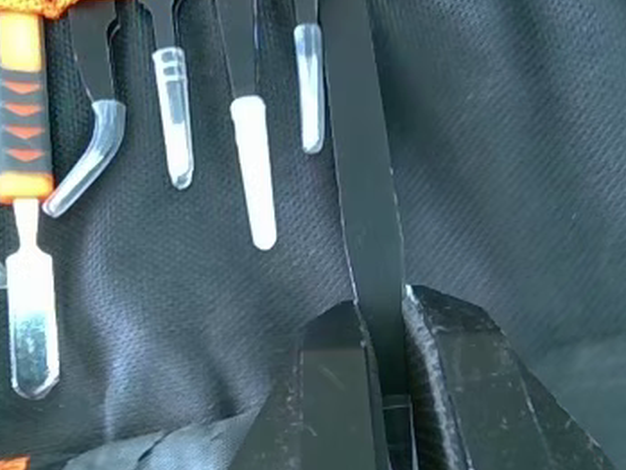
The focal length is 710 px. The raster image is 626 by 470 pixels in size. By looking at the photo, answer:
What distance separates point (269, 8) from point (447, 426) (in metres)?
0.089

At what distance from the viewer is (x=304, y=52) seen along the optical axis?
0.125 m

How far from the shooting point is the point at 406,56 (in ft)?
0.402

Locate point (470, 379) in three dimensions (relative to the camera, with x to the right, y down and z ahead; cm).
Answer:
(1.6, 1.5, 7.1)

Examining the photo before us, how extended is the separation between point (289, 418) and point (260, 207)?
0.056m

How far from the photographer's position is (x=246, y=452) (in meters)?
0.066

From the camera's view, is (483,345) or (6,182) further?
(6,182)

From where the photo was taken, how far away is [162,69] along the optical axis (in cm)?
12.8

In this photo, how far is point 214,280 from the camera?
0.117 meters

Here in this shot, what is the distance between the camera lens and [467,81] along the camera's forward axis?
120 millimetres

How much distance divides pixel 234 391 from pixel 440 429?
0.048 m

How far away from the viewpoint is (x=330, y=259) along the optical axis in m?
0.115

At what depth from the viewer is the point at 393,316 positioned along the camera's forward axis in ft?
0.314

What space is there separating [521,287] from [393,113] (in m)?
0.036

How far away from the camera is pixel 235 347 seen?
0.369 feet

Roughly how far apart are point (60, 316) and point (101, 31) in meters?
0.054

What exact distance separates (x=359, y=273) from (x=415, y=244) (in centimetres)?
1.8

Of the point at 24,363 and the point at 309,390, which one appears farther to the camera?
the point at 24,363

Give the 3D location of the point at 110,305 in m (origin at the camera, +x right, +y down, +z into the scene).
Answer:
(-0.034, 0.012, 0.118)

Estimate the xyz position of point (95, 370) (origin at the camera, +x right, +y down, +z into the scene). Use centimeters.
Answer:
(-3.5, 2.2, 11.4)
